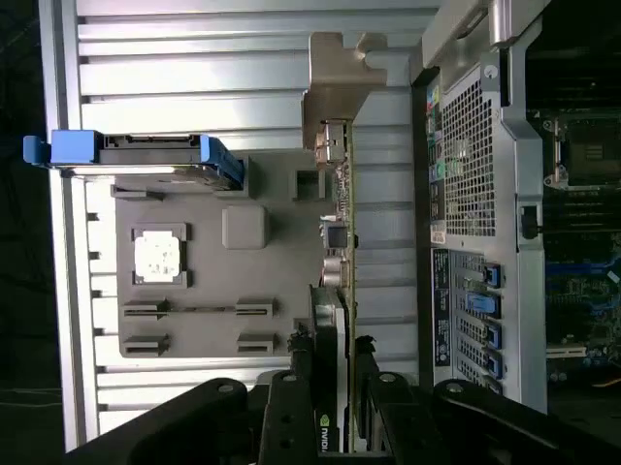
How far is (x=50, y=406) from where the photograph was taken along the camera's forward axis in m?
1.253

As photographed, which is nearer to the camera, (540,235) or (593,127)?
(540,235)

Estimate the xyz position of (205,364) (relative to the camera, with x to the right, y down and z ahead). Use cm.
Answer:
(-10.9, 13.3, 39.7)

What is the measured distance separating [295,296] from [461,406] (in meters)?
0.301

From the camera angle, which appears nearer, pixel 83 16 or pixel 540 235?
pixel 540 235

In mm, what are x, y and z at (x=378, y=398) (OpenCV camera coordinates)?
(18, 41, 96)

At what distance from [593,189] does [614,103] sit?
0.087 m

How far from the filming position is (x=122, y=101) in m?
0.388

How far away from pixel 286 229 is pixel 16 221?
4.157ft

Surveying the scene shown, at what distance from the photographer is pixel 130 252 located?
0.379m

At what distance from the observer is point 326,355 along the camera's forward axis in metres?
0.133

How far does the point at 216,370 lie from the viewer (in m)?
0.398

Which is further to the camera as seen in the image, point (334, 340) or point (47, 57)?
point (47, 57)

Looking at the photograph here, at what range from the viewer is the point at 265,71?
38.7cm

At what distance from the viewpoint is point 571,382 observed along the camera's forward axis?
1.238 feet

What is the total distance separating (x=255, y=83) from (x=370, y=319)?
268 millimetres

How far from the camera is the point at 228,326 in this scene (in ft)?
1.273

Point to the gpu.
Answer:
(340, 252)
